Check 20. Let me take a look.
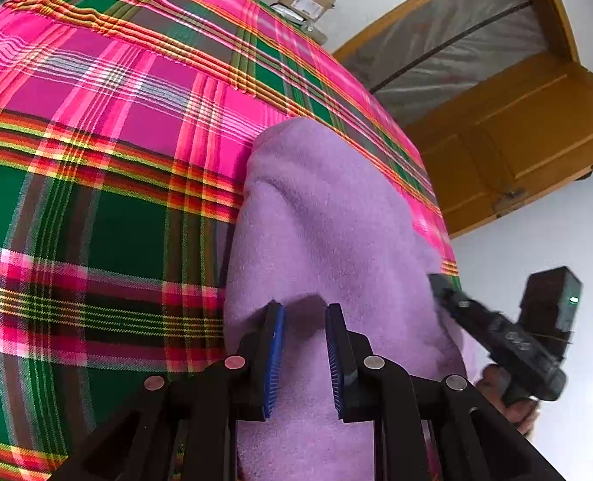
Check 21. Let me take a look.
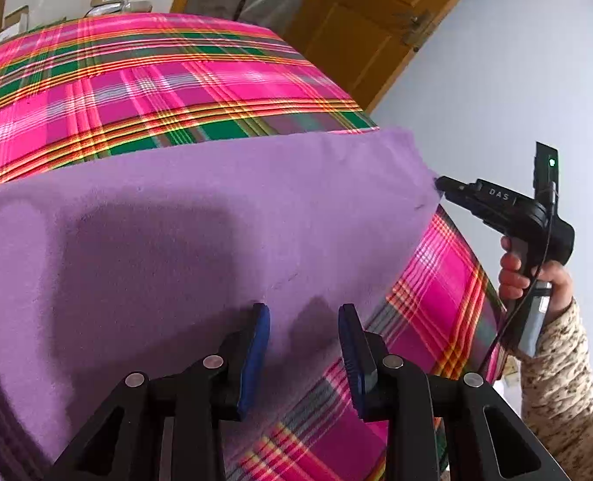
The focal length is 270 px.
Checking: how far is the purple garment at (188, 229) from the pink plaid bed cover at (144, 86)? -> 17.6cm
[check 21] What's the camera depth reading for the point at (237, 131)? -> 20.8cm
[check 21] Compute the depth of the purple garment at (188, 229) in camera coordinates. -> 13.3cm
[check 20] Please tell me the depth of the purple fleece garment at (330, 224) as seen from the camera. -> 14.8cm
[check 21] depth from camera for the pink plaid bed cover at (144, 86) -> 19.3cm
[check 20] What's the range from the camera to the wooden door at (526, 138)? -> 89.7cm
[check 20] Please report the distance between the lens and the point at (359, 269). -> 15.2cm
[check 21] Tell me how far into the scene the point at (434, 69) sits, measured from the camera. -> 79.9cm
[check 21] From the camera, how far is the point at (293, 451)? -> 9.7cm
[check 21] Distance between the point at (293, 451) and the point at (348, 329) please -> 6.8cm
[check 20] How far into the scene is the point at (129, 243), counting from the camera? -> 10.2cm
